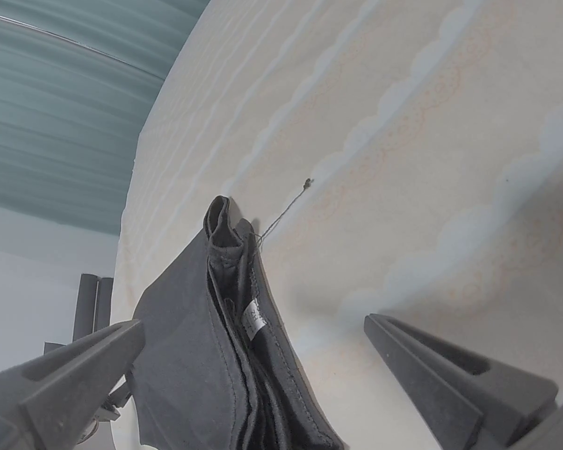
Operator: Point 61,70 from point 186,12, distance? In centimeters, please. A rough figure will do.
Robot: 83 cm.
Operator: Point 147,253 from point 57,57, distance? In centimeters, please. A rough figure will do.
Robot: 149 cm.
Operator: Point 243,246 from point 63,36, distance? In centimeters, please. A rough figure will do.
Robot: 166 cm.
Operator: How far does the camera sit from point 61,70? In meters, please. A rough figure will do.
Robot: 0.89 m.
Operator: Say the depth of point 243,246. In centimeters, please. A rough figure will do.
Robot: 18 cm.
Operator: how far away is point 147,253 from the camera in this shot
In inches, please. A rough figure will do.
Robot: 16 in.
